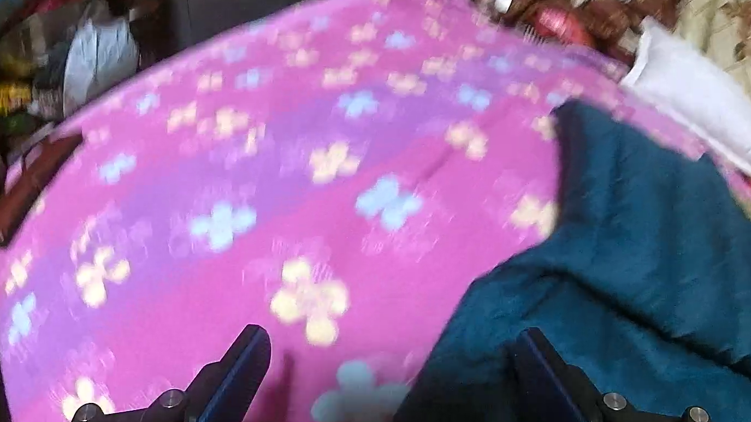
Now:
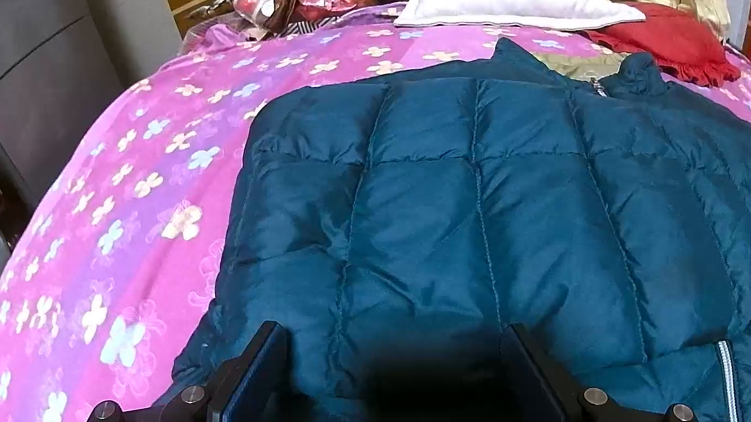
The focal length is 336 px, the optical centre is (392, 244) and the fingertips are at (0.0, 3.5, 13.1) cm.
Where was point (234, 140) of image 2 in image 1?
[505, 102]
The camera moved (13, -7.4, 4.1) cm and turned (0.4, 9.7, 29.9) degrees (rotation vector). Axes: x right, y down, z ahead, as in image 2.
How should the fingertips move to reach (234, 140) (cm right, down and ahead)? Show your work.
Same point in image 1: (505, 102)
Lens distortion: too large to triangulate
Depth ≈ 29.1 cm
Right of the camera ≈ -15.5 cm
Down from the camera ≈ -10.2 cm
From the fingertips = (right, down, depth) - fingertips = (-15.5, -10.2, 29.1) - (0.0, 3.5, 13.1) = (-15.5, -13.7, 16.0) cm
If I closed now, would that point be between the fingertips? no
